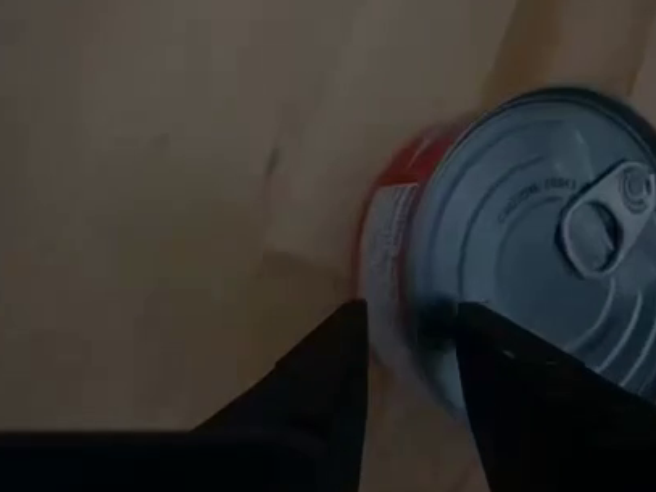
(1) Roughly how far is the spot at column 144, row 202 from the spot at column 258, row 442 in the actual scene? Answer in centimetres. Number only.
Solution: 8.9
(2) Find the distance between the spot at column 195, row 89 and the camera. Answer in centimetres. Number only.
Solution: 11.7
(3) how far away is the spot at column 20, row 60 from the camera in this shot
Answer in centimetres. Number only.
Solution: 10.7
